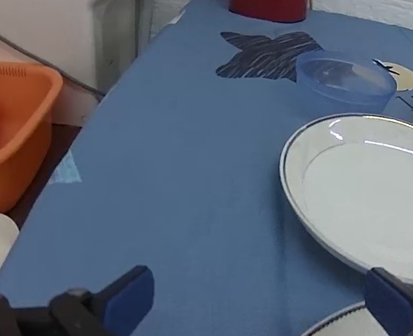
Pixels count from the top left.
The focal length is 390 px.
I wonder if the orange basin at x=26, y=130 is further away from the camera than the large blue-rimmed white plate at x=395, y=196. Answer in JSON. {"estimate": true}
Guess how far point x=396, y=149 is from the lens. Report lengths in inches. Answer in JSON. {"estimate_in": 11.8}
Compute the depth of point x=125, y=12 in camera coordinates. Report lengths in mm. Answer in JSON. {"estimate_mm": 682}
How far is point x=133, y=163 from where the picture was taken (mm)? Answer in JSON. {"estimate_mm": 298}
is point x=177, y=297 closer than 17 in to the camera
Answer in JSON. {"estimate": true}
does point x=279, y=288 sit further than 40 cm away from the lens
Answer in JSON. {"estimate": false}
